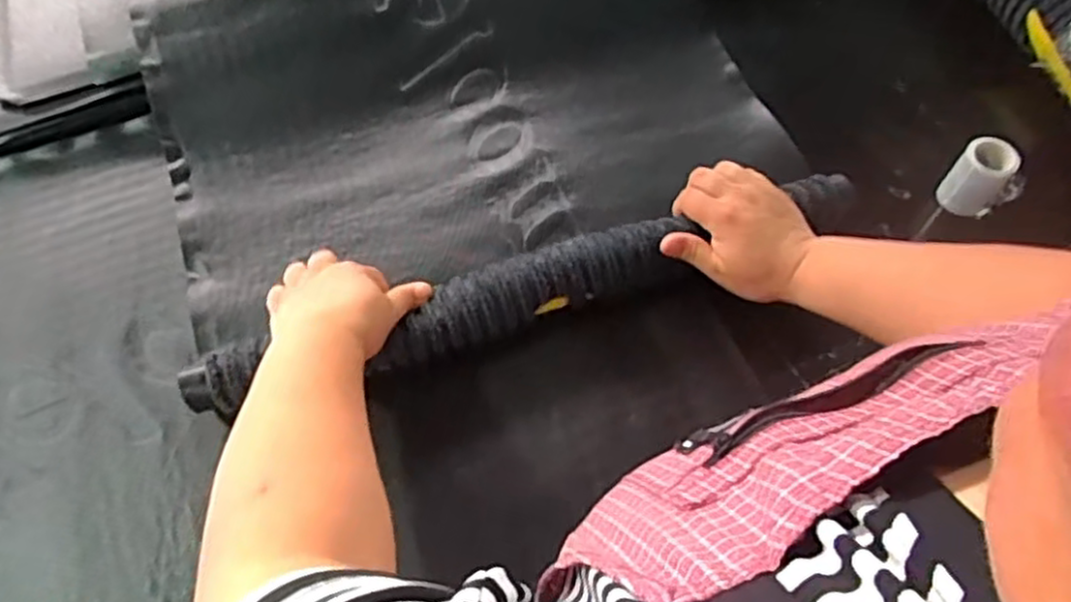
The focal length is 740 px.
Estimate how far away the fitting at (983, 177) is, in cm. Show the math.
Edge pixels: (935, 189), (1019, 189)
Actual size ≈ 7.7 cm
Size in pixels = 1019 − 935 = 84 px
Distance from the camera = focal length × actual size / size in pixels = 740 × 7.7 / 84 = 67.8 cm
